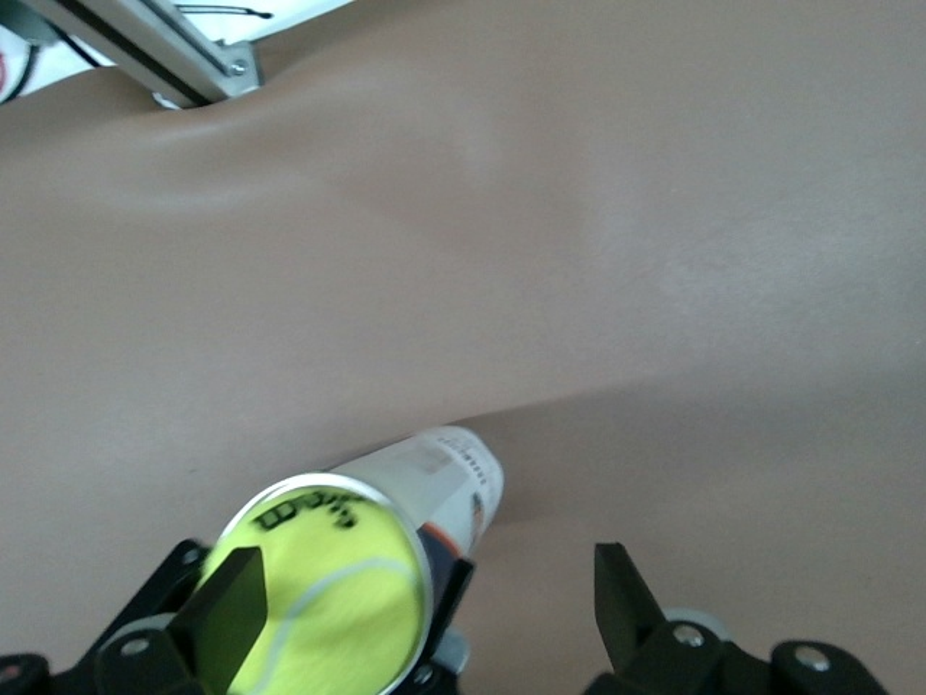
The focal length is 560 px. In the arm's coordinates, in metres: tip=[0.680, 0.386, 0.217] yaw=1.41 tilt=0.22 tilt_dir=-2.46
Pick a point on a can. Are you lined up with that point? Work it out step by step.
Can: pixel (439, 478)
Going straight down, the gripper lands at: (444, 531)
Offset right in the image: about -0.011 m
Offset up in the image: about 0.008 m
Image right, in the arm's axes = (cos(yaw), sin(yaw)) = (cos(1.41), sin(1.41)) = (0.160, 0.987)
Image up, in the arm's axes = (-sin(yaw), cos(yaw)) = (-0.987, 0.160)
Move = offset right * image right + offset up * image up = -0.011 * (0.160, 0.987) + 0.008 * (-0.987, 0.160) = (-0.010, -0.010) m
New position = tip + move = (0.680, 0.386) + (-0.010, -0.010) = (0.670, 0.376) m
Length of the move = sqrt((-0.010)^2 + (-0.010)^2) = 0.014 m
Lined up (within 0.02 m)? 0.014 < 0.02, so yes
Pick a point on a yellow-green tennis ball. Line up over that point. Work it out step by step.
Yellow-green tennis ball: pixel (342, 575)
Going straight down, the gripper lands at: (444, 531)
Offset right in the image: about -0.022 m
Offset up in the image: about -0.004 m
Image right, in the arm's axes = (cos(yaw), sin(yaw)) = (cos(1.41), sin(1.41)) = (0.160, 0.987)
Image up, in the arm's axes = (-sin(yaw), cos(yaw)) = (-0.987, 0.160)
Move = offset right * image right + offset up * image up = -0.022 * (0.160, 0.987) + (-0.004) * (-0.987, 0.160) = (0.000, -0.022) m
New position = tip + move = (0.680, 0.386) + (0.000, -0.022) = (0.680, 0.364) m
Length of the move = sqrt(0.000^2 + (-0.022)^2) = 0.022 m
Lined up already (within 0.02 m)? 0.022 >= 0.02, so no
